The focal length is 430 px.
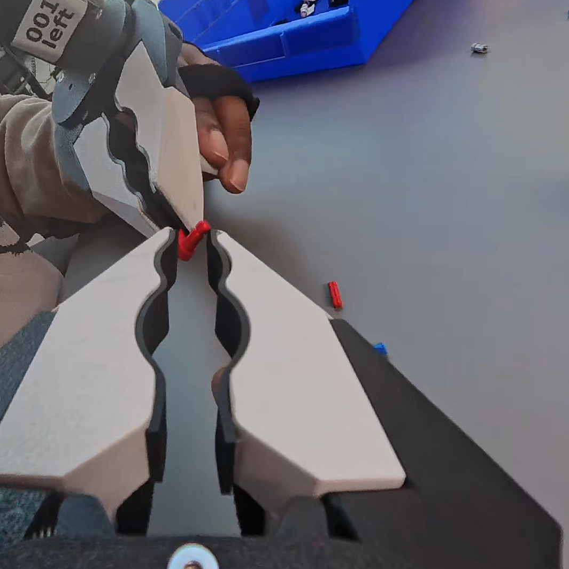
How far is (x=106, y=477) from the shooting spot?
6.3 centimetres

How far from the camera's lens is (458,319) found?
7.94 inches

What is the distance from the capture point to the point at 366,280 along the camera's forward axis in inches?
9.06

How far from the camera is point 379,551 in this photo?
2.21 inches
